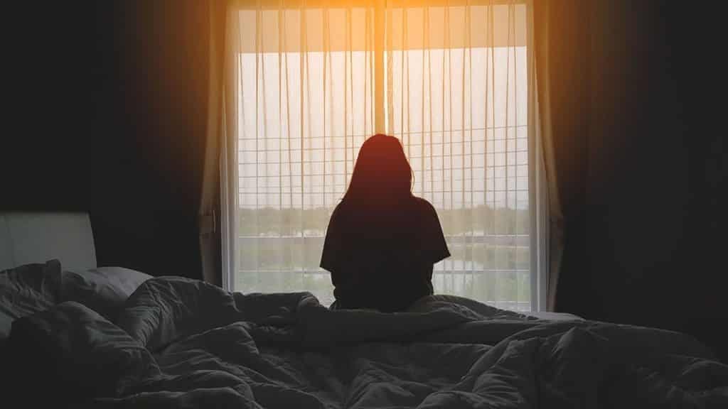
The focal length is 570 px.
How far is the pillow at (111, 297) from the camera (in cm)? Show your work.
Endpoints: (60, 298), (152, 276)
Physical size ≈ 28.9 cm
Size in pixels = √((152 − 60)² + (298 − 276)²) = 95 px
Distance = focal length × physical size / size in pixels = 570 × 28.9 / 95 = 173.4 cm
